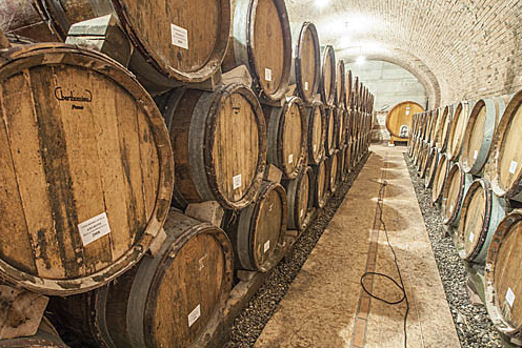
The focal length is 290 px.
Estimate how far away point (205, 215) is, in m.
1.945
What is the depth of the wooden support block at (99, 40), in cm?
109.7
